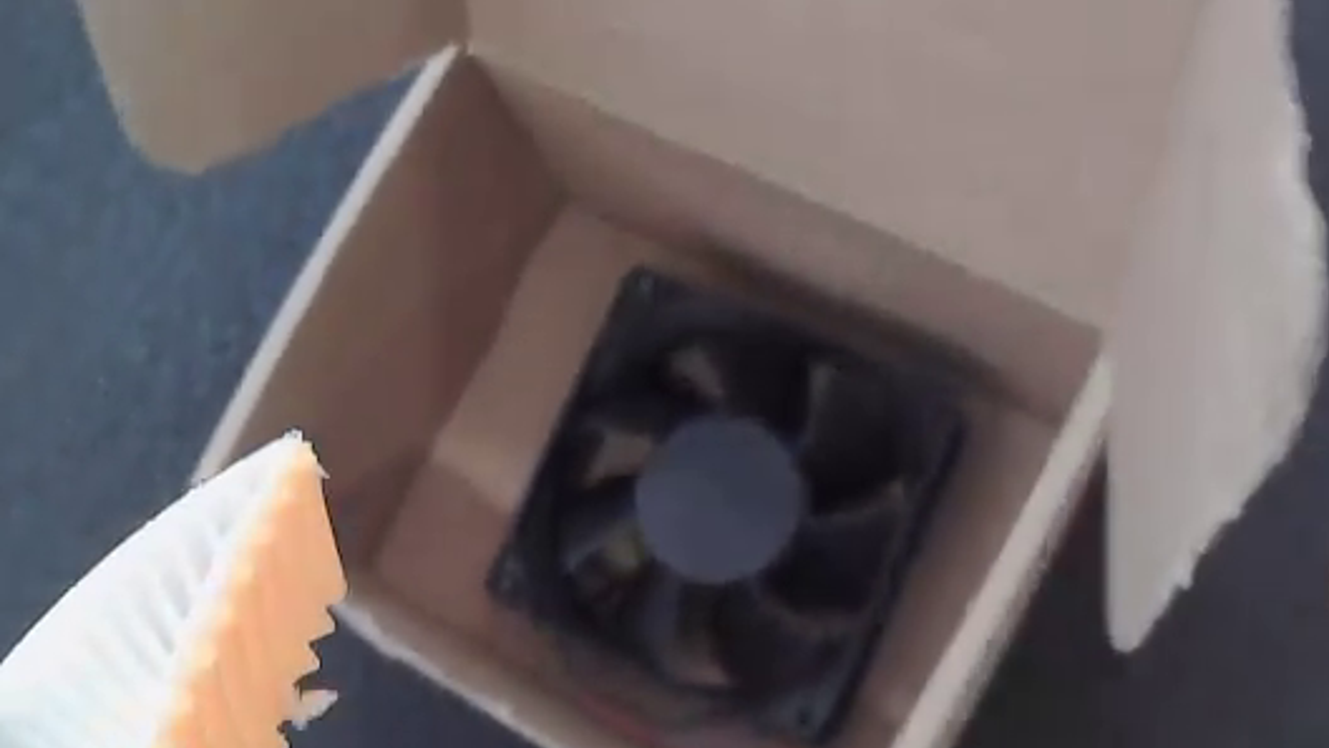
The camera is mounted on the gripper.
<question>How far is the box from where the picture was taken?</question>
<answer>The distance from the camera to the box is 33.5cm.</answer>
<question>Grasp planning: width of the fan?</question>
<answer>The fan measures 9.2cm across.</answer>
<question>How far away from the viewer does the fan sit?</question>
<answer>In this image, the depth of the fan is roughly 33.2cm.</answer>
<question>Distance between the fan near (728,504) and the box near (406,275) please</question>
<answer>The direct distance between the fan and the box works out to 9.8cm.</answer>
